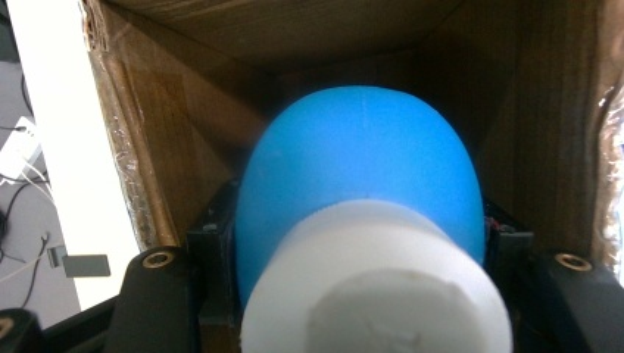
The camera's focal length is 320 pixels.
(1) which is deeper the point at x=178, y=61 or the point at x=595, y=127
A: the point at x=178, y=61
B: the point at x=595, y=127
Solution: A
(2) Give an estimate of the distance between the brown box walls @ x=184, y=133 and the point at x=595, y=127.
A: 9.6cm
B: 20.8cm
C: 44.9cm
Solution: A
(3) What's the distance from my viewpoint to the brown box walls @ x=184, y=133?
A: 9.2cm
B: 4.6cm
Solution: A
(4) Need the farther of the point at x=209, y=186 and the point at x=40, y=261 from the camera.
A: the point at x=40, y=261
B: the point at x=209, y=186
Solution: A
